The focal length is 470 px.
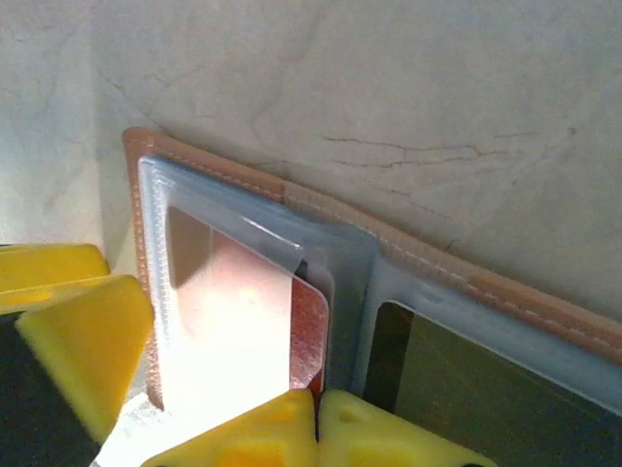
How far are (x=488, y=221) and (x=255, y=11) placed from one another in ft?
0.20

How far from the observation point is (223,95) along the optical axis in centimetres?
10.7

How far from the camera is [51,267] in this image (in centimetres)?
16.7

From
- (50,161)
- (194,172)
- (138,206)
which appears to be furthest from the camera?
(50,161)

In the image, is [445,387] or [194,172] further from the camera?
[194,172]

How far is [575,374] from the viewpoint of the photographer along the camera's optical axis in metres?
0.07

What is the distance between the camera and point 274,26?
91mm

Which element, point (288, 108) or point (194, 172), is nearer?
point (288, 108)

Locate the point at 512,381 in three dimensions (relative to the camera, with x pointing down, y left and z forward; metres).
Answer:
(0.023, -0.032, 0.073)

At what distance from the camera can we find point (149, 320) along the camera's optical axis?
128 millimetres

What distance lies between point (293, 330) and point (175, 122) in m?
0.06

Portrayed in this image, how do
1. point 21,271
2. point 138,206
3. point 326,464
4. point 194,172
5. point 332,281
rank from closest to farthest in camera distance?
1. point 326,464
2. point 332,281
3. point 194,172
4. point 138,206
5. point 21,271

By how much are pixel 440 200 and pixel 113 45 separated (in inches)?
4.13

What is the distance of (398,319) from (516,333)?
0.068 ft

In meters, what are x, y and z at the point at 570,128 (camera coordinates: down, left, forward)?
(-0.014, -0.035, 0.063)

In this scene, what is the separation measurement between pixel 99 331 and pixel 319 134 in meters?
0.07

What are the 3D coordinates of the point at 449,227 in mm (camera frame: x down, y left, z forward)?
(-1, -24, 79)

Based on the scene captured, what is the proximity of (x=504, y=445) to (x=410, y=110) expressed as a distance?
0.191ft

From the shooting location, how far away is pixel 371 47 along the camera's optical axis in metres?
0.08

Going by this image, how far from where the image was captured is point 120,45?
0.421 ft

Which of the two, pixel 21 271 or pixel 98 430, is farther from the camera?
pixel 21 271

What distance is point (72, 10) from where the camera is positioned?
0.14 meters

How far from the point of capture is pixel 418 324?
8.2 cm
